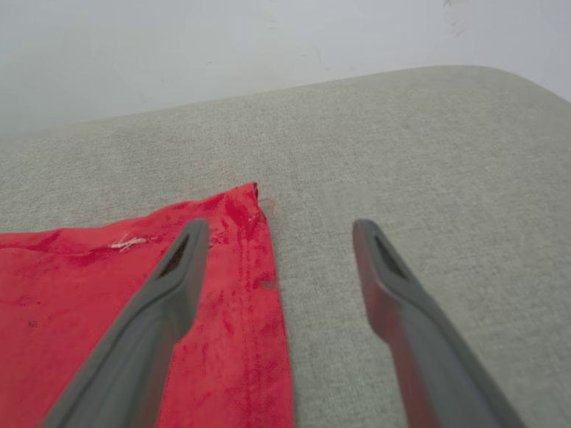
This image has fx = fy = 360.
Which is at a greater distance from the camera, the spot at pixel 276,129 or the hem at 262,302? The spot at pixel 276,129 is deeper.
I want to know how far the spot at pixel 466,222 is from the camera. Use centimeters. About 19.8 cm.
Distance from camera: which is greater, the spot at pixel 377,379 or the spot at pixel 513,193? The spot at pixel 513,193, I'd say.
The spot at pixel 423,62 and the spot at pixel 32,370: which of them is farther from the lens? The spot at pixel 423,62, it's more distant.
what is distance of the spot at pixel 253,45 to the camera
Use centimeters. 51.7 cm or so.
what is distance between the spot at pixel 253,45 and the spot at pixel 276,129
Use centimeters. Roughly 28.7 cm in a straight line.
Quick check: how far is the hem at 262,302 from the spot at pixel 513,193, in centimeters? ~15.9 cm
